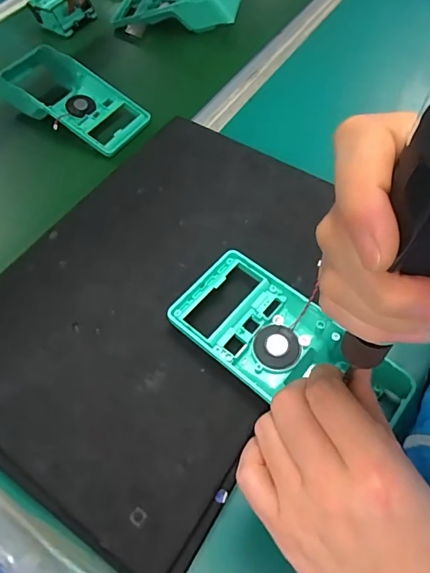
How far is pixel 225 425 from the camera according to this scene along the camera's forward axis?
320 millimetres

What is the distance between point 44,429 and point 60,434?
0.042 ft

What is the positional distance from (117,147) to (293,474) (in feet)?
1.314

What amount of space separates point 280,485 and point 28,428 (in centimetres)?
19.0

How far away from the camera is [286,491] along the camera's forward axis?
22.5 cm

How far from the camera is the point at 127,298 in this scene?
14.66 inches

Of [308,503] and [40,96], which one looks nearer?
[308,503]

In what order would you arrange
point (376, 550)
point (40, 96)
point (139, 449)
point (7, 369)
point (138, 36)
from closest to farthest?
point (376, 550) < point (139, 449) < point (7, 369) < point (40, 96) < point (138, 36)

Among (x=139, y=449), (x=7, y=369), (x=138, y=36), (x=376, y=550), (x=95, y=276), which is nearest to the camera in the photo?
(x=376, y=550)

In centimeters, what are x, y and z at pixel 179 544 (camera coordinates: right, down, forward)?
(-2.1, 15.5, 28.7)

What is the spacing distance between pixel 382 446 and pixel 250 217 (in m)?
0.247

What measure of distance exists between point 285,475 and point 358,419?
0.045 meters

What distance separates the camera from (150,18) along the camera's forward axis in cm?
61.7

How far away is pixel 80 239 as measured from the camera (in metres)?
0.402

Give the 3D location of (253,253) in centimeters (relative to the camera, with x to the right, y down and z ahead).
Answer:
(3.4, -2.9, 38.8)

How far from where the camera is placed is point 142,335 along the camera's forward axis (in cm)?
35.4

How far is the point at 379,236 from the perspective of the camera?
135mm

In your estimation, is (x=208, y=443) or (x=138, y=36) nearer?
(x=208, y=443)

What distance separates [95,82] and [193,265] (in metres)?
0.305

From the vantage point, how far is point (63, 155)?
51.6 cm

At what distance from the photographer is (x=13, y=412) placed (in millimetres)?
332

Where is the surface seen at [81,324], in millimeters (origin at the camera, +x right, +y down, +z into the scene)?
(-107, 29, 363)

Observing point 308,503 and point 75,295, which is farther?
point 75,295
